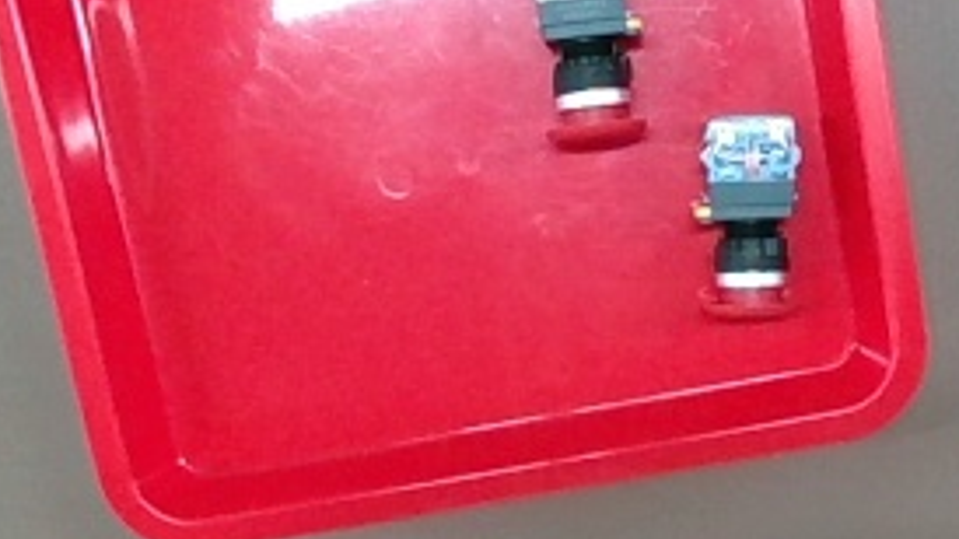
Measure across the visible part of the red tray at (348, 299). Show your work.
Physical span ≈ 32.7 cm
Edge pixels: (41, 229), (885, 77)
Span in the image = √((885 − 41)² + (229 − 77)²) = 858 px
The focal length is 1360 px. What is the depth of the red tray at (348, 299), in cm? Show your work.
Depth = focal length × physical span ÷ span in the image = 1360 × 32.7 ÷ 858 = 51.8 cm
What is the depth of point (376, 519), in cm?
54.1
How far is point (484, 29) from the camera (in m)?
0.54
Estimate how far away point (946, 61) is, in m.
0.54
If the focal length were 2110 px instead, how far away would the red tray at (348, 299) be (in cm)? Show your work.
Depth = focal length × physical span ÷ span in the image = 2110 × 32.7 ÷ 858 = 80.4 cm
